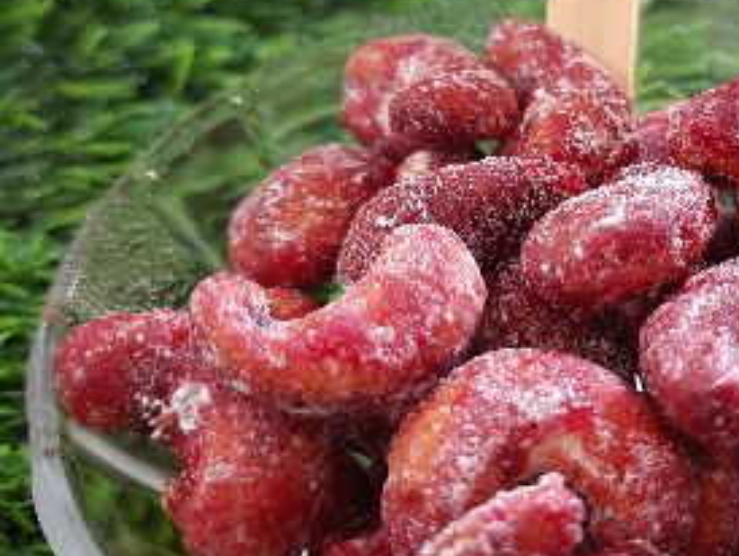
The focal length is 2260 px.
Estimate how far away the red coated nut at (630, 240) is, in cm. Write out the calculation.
Endpoints: (527, 288), (714, 196)
True size: about 2.2 cm
Size in the image = sqrt((714 - 527)^2 + (288 - 196)^2) = 208 px
Distance = focal length * true size / size in the image = 2260 * 2.2 / 208 = 23.9 cm
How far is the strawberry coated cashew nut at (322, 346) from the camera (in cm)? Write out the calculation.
Endpoints: (203, 363), (486, 293)
True size: about 3.0 cm
Size in the image = sqrt((486 - 203)^2 + (363 - 293)^2) = 292 px
Distance = focal length * true size / size in the image = 2260 * 3.0 / 292 = 23.2 cm
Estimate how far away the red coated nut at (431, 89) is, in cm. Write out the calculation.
Endpoints: (343, 98), (518, 99)
True size: about 2.1 cm
Size in the image = sqrt((518 - 343)^2 + (99 - 98)^2) = 175 px
Distance = focal length * true size / size in the image = 2260 * 2.1 / 175 = 27.1 cm
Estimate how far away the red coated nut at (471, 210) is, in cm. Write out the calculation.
Endpoints: (337, 273), (584, 181)
True size: about 2.9 cm
Size in the image = sqrt((584 - 337)^2 + (273 - 181)^2) = 264 px
Distance = focal length * true size / size in the image = 2260 * 2.9 / 264 = 24.8 cm
